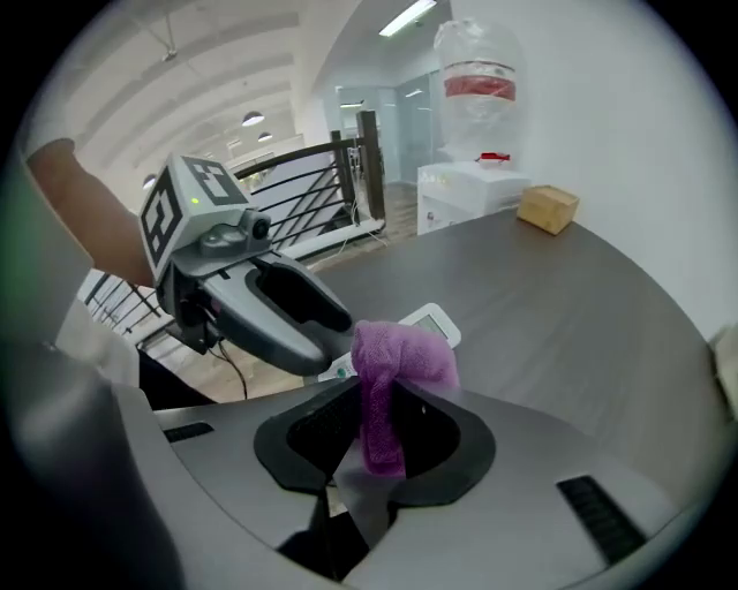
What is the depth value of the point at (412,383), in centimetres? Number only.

9.6

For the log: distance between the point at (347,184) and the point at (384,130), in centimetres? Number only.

260.0

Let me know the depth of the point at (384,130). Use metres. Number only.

2.918

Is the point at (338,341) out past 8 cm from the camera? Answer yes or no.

yes

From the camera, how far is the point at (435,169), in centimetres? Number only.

47.2

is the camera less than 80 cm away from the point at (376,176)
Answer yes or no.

no

